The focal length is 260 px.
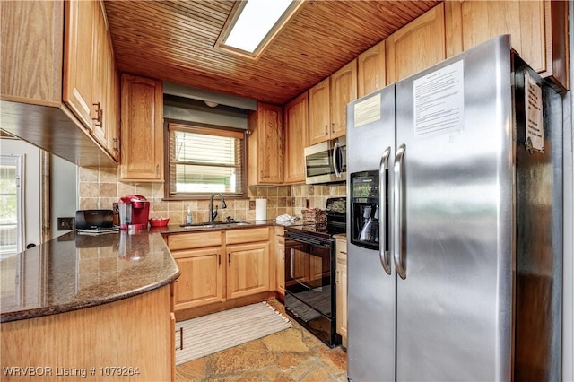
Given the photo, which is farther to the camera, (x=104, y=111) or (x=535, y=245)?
(x=104, y=111)

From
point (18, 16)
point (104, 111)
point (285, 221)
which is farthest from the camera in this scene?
point (285, 221)

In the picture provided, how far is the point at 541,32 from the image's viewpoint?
1177 mm

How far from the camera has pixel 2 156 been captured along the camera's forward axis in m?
2.20

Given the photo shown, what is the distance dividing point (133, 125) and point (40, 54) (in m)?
1.83

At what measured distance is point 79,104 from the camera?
1.08 metres

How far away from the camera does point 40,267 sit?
103 cm

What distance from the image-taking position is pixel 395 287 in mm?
1275

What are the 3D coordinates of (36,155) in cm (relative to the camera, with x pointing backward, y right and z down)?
(-229, -223, -32)

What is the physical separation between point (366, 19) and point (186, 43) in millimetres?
1348

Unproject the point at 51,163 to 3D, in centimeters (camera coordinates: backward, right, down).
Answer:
(-238, -218, -25)

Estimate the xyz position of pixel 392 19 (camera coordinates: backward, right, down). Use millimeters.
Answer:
(-1762, 720, -1173)

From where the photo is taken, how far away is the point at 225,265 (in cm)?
266

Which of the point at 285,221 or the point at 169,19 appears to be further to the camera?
the point at 285,221

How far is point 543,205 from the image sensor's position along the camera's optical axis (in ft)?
3.93

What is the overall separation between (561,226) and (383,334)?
1.08 metres

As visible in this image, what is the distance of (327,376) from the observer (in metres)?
1.70

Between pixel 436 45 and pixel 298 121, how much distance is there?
1664 mm

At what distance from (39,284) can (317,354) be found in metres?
1.76

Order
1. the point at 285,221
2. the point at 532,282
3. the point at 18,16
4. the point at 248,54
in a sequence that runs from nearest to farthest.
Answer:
the point at 18,16 < the point at 532,282 < the point at 248,54 < the point at 285,221

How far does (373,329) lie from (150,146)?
2.51 metres

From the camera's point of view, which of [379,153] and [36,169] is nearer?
[379,153]

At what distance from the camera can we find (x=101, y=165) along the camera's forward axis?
254cm
